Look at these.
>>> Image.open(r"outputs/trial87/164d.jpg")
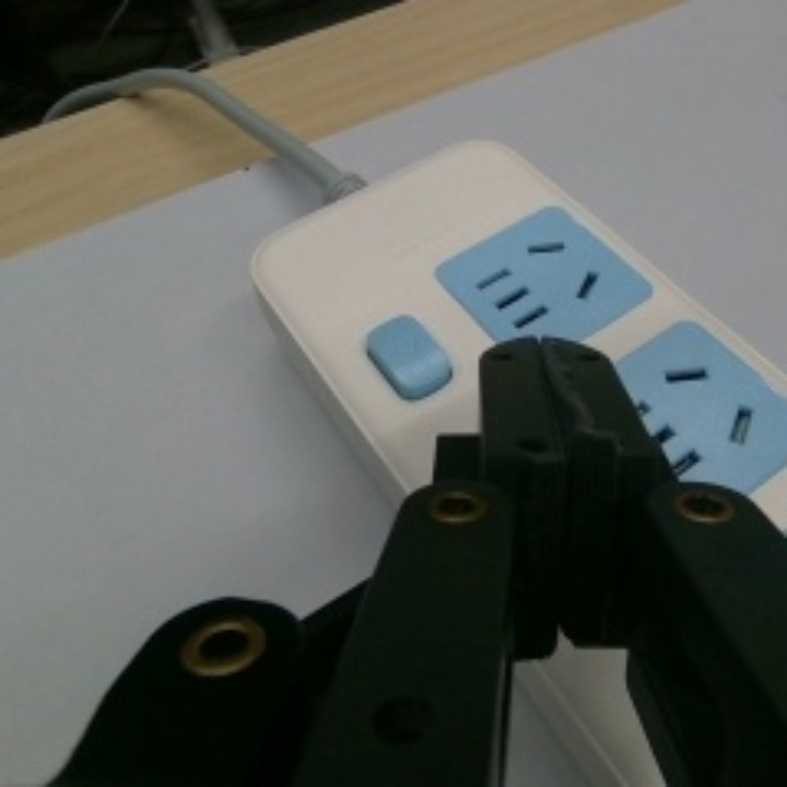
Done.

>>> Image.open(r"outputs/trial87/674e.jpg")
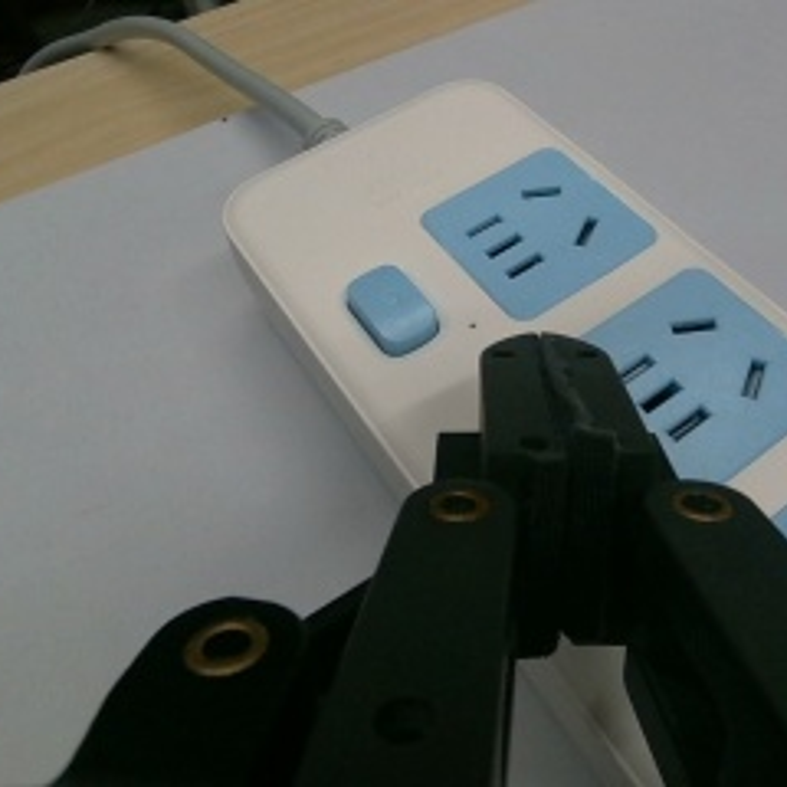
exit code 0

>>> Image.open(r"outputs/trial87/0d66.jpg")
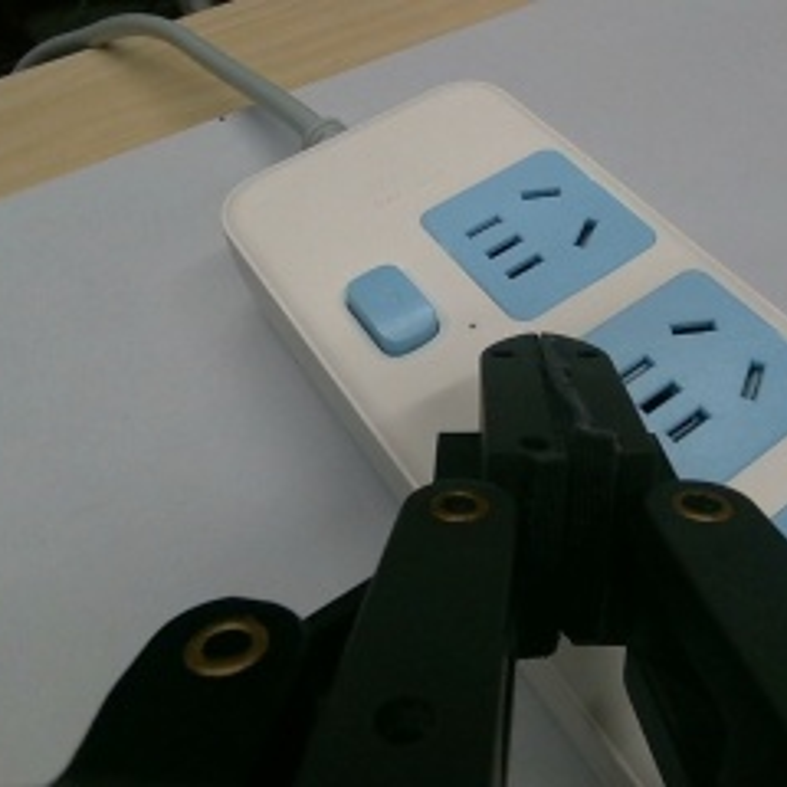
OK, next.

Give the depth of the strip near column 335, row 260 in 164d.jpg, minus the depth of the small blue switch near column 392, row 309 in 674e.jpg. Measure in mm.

29

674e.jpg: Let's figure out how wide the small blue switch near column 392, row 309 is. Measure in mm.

12

